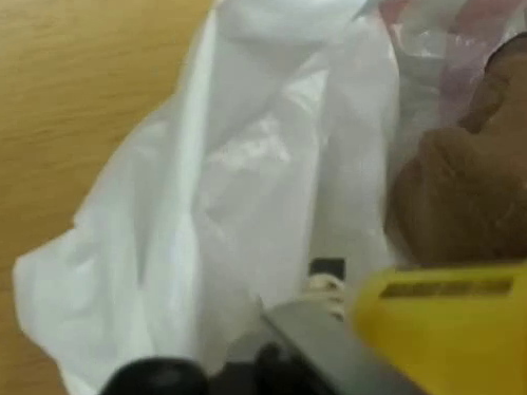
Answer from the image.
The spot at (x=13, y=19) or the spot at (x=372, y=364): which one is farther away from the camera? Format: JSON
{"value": "spot at (x=13, y=19)"}

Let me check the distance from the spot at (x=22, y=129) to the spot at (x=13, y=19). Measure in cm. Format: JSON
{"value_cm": 3.9}

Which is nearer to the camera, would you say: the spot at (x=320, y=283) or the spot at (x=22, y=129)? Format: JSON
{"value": "spot at (x=320, y=283)"}

